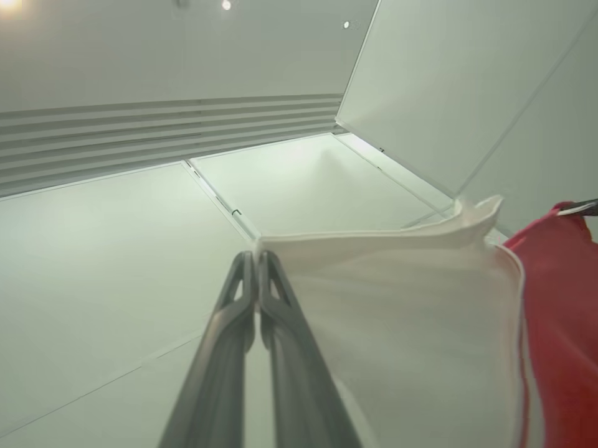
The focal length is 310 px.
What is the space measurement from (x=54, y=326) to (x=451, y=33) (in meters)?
1.749

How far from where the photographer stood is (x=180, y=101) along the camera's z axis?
4.059 ft

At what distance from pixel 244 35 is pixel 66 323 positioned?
1215mm

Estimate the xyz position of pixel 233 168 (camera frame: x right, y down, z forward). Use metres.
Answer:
(-0.323, -0.274, 1.503)

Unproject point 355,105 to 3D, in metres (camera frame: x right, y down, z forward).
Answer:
(0.316, -0.676, 1.815)

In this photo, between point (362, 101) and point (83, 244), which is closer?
point (83, 244)

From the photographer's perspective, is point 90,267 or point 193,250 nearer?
point 90,267

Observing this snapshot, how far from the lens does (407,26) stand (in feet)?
4.802

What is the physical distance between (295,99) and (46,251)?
1.332 meters

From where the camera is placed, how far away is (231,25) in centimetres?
117.4

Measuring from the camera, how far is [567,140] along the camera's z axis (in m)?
1.156

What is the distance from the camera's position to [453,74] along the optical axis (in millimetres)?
1381

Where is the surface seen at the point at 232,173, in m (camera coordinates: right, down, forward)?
(-0.322, -0.243, 1.466)

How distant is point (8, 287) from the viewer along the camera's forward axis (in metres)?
0.710

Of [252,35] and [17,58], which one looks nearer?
[17,58]

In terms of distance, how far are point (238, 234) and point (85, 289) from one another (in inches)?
21.58

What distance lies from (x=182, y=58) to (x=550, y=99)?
4.405 ft

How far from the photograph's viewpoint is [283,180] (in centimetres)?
152.8

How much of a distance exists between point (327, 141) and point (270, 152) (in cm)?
45.9

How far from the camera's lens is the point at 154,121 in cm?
122.4

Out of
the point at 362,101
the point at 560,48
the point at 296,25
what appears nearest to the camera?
the point at 560,48

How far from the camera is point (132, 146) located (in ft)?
4.054

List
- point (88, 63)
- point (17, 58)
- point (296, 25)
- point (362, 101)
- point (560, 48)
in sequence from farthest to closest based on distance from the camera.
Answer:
point (362, 101) > point (296, 25) > point (560, 48) > point (88, 63) > point (17, 58)
